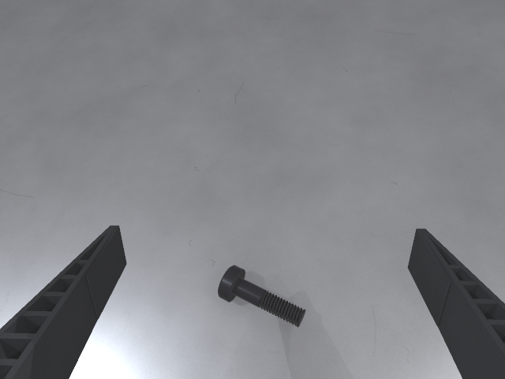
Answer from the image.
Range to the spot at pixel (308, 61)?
Roughly 31.4 centimeters.
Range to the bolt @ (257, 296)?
Roughly 19.9 centimeters.
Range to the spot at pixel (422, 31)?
Roughly 31.9 centimeters.
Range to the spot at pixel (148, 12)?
Roughly 37.7 centimeters.
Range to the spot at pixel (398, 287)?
Roughly 20.8 centimeters.
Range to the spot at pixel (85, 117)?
Roughly 30.6 centimeters.
